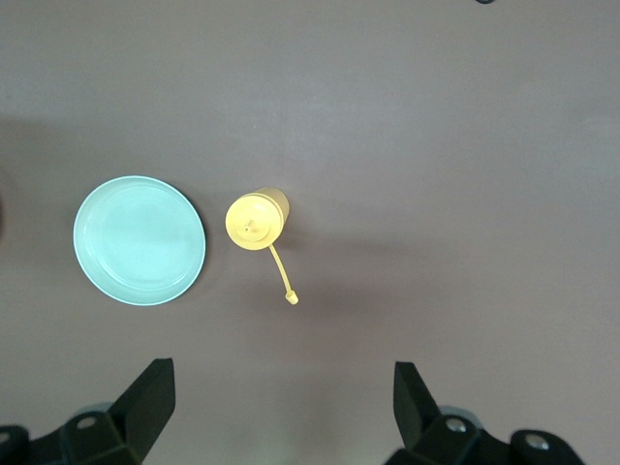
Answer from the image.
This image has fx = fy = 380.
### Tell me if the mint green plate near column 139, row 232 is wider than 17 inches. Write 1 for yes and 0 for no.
0

